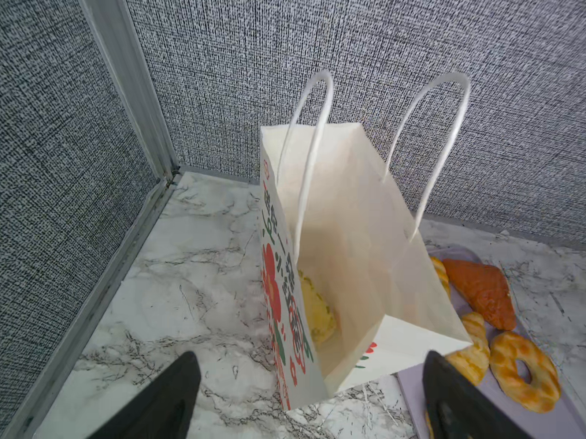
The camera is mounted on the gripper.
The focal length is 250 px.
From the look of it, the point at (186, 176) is 55.4 centimetres from the camera.
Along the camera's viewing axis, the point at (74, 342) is 38.8 centimetres out.
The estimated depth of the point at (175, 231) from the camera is 47.2 centimetres.
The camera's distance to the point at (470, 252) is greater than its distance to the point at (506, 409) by 14.9 centimetres.
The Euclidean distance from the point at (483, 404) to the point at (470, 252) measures 54.4 centimetres.
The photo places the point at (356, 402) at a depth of 34.1 centimetres.
